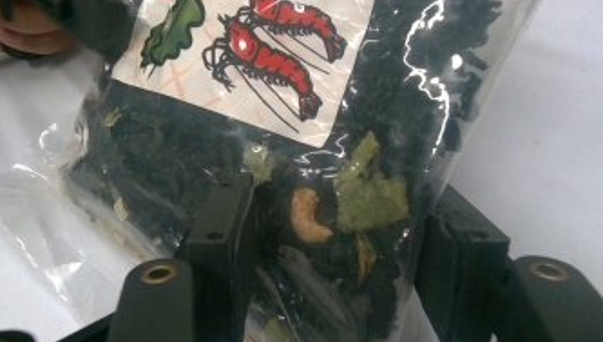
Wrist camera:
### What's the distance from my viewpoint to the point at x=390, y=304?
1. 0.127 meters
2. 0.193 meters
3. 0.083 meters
3

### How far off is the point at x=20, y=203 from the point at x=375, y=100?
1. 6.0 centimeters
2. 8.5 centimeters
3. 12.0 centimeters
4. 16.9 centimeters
4

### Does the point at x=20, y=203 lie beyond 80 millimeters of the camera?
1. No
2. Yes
2

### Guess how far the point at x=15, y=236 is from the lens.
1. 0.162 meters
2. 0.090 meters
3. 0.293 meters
1

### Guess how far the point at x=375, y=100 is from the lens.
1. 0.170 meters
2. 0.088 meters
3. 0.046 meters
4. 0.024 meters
2

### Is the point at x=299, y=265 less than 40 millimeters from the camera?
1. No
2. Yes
1

